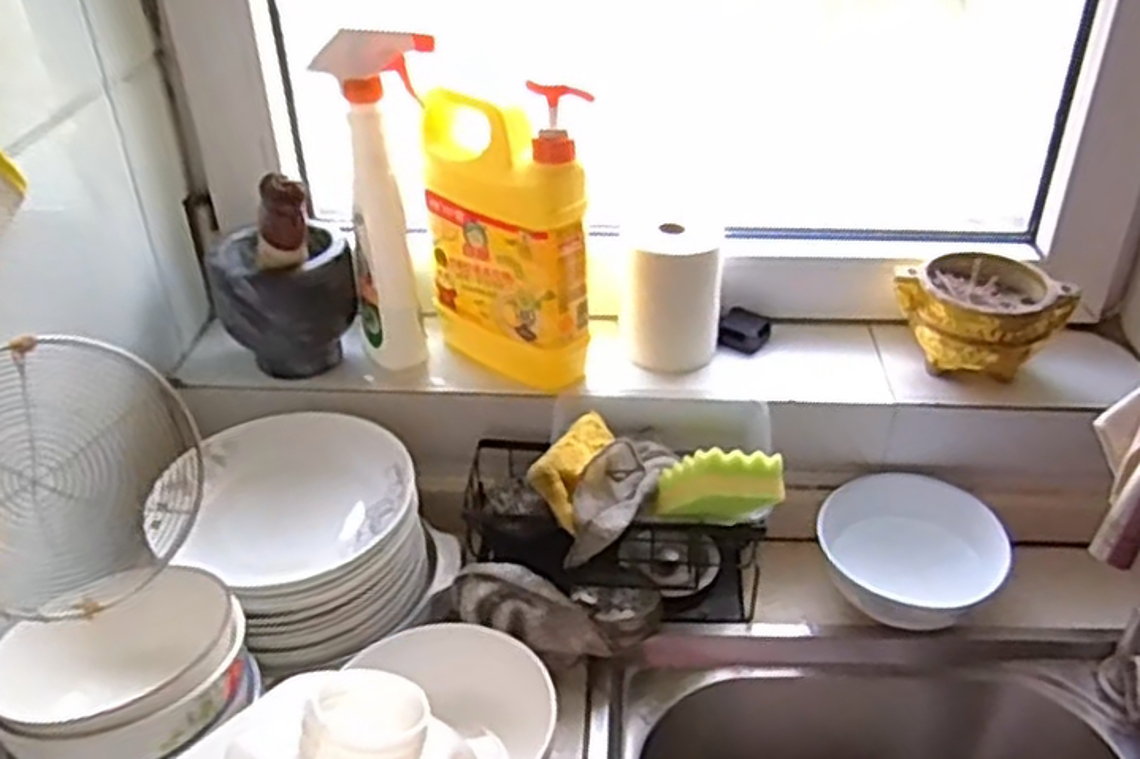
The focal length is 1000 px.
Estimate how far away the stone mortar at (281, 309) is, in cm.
79.5
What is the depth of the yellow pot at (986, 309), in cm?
82.7
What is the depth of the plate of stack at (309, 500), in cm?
72.1
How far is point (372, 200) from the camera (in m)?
0.736
